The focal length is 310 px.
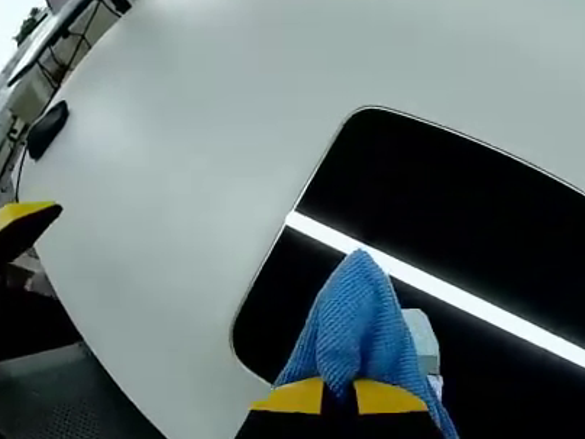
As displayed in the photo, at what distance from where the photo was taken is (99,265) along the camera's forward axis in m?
0.206

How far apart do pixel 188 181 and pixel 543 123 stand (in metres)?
0.243

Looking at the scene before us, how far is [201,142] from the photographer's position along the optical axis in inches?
8.41

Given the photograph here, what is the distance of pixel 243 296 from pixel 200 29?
1.007 feet

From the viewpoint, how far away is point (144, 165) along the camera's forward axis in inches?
8.94

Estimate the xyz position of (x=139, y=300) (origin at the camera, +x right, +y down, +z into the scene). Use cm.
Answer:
(-10.4, 5.2, 18.2)

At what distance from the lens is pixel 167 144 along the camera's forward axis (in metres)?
0.227

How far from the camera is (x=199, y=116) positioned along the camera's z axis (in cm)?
22.7

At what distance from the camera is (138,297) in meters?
0.183

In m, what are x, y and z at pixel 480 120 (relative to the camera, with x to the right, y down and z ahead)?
(0.113, -0.063, 0.155)

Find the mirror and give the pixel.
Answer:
(494, 223)

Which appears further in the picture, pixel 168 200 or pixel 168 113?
pixel 168 113

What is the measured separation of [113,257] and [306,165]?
0.158 metres

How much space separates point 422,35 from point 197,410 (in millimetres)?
307

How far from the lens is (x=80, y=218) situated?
0.774 ft

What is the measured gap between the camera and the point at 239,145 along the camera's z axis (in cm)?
20.1

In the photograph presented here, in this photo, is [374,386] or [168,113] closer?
[374,386]

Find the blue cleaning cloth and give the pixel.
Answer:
(356, 319)

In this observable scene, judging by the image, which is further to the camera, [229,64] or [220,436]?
[229,64]
